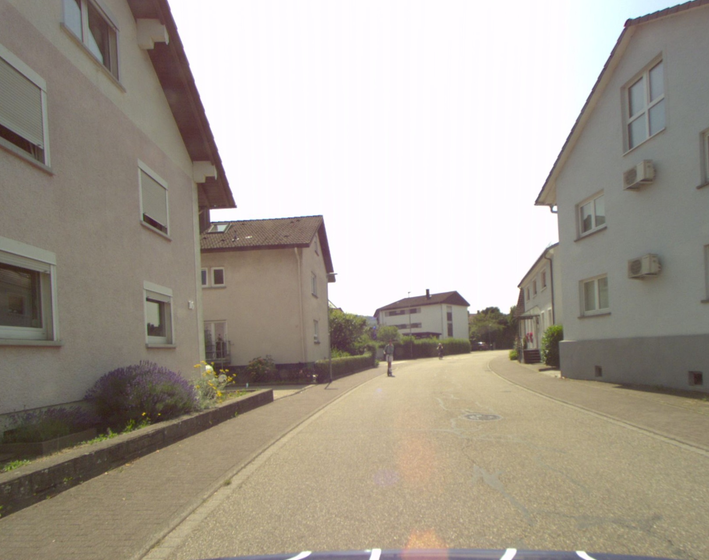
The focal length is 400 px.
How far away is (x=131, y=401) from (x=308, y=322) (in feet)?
46.7

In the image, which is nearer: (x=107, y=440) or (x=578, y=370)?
(x=107, y=440)

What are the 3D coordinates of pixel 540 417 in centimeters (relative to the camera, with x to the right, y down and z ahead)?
(438, 320, 875)

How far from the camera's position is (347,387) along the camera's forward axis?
1586 centimetres

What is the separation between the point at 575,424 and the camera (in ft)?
25.4

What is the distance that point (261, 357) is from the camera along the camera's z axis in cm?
2012

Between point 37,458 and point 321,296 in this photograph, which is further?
point 321,296

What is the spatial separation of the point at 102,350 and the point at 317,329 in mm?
17063

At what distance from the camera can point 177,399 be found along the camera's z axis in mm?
6925

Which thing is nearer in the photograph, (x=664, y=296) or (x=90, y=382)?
(x=90, y=382)

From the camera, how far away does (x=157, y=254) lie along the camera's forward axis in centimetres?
976

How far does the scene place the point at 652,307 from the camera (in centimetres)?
1067

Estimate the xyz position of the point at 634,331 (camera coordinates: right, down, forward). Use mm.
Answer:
(8287, 1504, 11245)

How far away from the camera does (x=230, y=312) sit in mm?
20655

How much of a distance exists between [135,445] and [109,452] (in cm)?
43

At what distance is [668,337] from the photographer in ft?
32.9

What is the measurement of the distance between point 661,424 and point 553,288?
46.3ft

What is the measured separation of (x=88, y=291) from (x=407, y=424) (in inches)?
259

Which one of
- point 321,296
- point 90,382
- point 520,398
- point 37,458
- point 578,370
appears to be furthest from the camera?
point 321,296

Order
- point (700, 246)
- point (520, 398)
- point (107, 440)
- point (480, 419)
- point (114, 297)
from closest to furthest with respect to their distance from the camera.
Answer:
point (107, 440) < point (114, 297) < point (480, 419) < point (700, 246) < point (520, 398)

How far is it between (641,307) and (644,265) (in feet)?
4.14

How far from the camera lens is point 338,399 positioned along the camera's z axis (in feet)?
40.3

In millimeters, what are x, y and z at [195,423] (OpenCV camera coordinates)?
(-2898, 2626, 7097)
